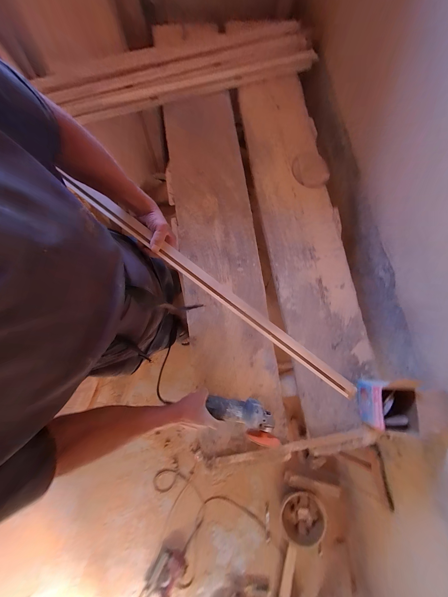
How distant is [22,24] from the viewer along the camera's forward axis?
1013 millimetres

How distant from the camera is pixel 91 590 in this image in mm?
1043

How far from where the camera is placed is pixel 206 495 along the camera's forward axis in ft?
4.057

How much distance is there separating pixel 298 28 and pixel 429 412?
184.5cm

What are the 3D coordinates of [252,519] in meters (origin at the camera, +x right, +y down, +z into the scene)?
(0.177, 1.394, 1.187)

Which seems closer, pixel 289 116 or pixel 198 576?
pixel 289 116

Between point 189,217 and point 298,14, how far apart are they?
47.91 inches

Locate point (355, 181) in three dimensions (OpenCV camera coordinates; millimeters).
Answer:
(603, -535, 863)

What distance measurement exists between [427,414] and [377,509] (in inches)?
40.37

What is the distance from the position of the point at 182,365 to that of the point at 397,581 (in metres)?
1.540

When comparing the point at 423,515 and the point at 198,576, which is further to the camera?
the point at 198,576

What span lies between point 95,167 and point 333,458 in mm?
1804

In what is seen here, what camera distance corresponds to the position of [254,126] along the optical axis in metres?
1.044

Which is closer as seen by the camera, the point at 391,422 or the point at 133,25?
the point at 391,422

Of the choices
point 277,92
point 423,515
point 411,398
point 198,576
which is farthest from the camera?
point 198,576

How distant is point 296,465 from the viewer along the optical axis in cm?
123.4

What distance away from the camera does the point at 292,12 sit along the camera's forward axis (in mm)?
955

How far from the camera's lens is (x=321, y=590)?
3.546ft

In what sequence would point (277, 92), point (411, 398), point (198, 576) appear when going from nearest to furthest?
point (411, 398) → point (277, 92) → point (198, 576)

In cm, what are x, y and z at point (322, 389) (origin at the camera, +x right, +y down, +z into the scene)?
(34.8, 32.3, 66.6)

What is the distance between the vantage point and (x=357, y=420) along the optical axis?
0.649 metres

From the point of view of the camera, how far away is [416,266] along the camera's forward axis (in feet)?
2.190

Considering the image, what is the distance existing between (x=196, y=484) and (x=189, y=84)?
7.527 ft
